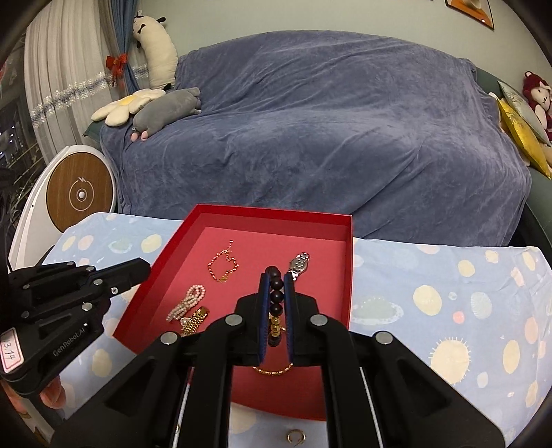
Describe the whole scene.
A black gripper holds a dark beaded bracelet above a red tray with several pieces of jewelry in it. The tray sits on a table with a pale blue cover patterned with light dots. Behind the table is a sofa draped in a grey-blue cover, with plush toys and cushions around it.
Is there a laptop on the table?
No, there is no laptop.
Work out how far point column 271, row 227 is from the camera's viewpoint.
~32.1 cm
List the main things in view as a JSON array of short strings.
["red tray", "jewelry pieces", "dark beaded bracelet", "black gripper", "table with a dotted cover", "covered sofa", "plush toys", "yellow cushion", "curtains", "ring"]
